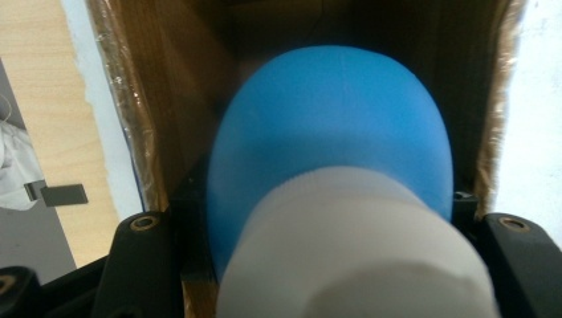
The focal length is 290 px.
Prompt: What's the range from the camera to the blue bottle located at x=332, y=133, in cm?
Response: 7.4 centimetres.

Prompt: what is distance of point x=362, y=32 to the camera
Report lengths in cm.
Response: 20.7 centimetres.

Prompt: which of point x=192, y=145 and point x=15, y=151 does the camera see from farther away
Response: Point x=15, y=151.

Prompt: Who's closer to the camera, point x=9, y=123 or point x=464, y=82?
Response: Point x=464, y=82.

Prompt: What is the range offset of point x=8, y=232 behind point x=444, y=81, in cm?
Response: 96.2 centimetres.

